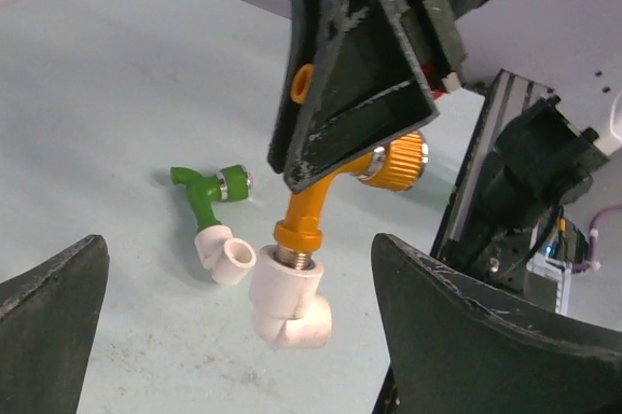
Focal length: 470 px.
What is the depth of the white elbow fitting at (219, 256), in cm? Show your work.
Real size: about 4.0 cm
Opposite edges: (207, 269), (238, 238)
Size in pixels = sqrt((238 - 207)^2 + (269 - 238)^2) = 44 px
Depth = focal length * real size / size in pixels = 470 * 4.0 / 44 = 42.7 cm
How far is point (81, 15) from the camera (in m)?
0.721
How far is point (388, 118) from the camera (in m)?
0.227
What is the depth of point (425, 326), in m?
0.105
